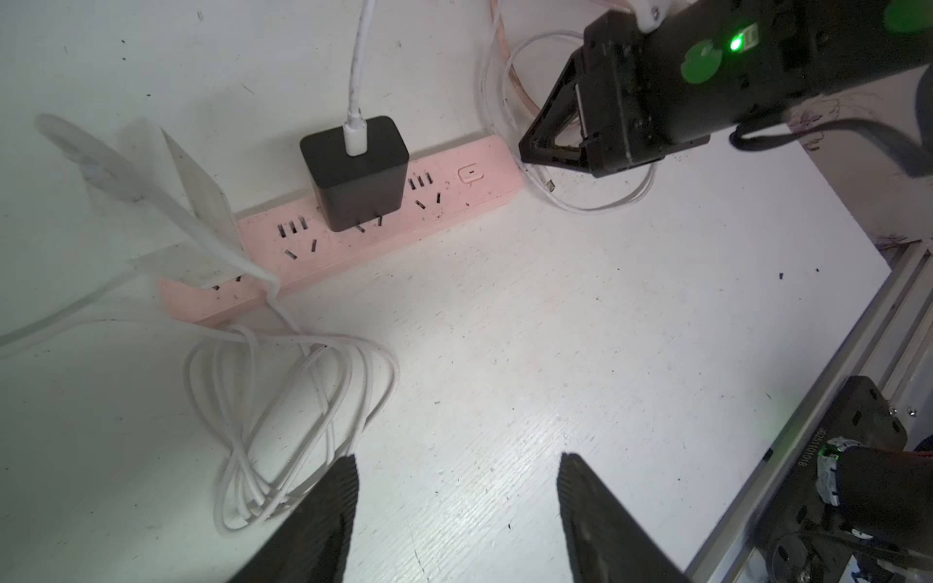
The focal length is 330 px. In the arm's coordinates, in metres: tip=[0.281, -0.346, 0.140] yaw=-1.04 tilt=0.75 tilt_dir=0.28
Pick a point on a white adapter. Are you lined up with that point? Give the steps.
White adapter: at (201, 201)
Going straight down, the gripper lands at: (416, 420)
Error right in the picture ≈ -0.107 m
Error up in the picture ≈ 0.098 m
Picture right, in the arm's axes = (cos(yaw), sin(yaw)) = (cos(-1.04), sin(-1.04)) = (0.506, -0.862)
Picture up, in the arm's axes = (-sin(yaw), cos(yaw)) = (0.862, 0.506)
Move = error right * picture right + error up * picture up = -0.107 * (0.506, -0.862) + 0.098 * (0.862, 0.506) = (0.030, 0.142) m
Goal = tip + move = (0.281, -0.346) + (0.030, 0.142) = (0.311, -0.204) m
Distance to move = sqrt(0.030^2 + 0.142^2) = 0.145 m
Lined up (within 0.02 m)? 0.145 >= 0.02, so no
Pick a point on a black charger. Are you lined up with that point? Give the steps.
Black charger: at (353, 171)
Going straight down, the gripper lands at: (416, 420)
Error right in the picture ≈ -0.042 m
Error up in the picture ≈ 0.116 m
Picture right, in the arm's axes = (cos(yaw), sin(yaw)) = (cos(-1.04), sin(-1.04)) = (0.506, -0.862)
Picture up, in the arm's axes = (-sin(yaw), cos(yaw)) = (0.862, 0.506)
Move = error right * picture right + error up * picture up = -0.042 * (0.506, -0.862) + 0.116 * (0.862, 0.506) = (0.079, 0.095) m
Goal = tip + move = (0.281, -0.346) + (0.079, 0.095) = (0.360, -0.251) m
Distance to move = sqrt(0.079^2 + 0.095^2) = 0.124 m
Lined up (within 0.02 m)? 0.124 >= 0.02, so no
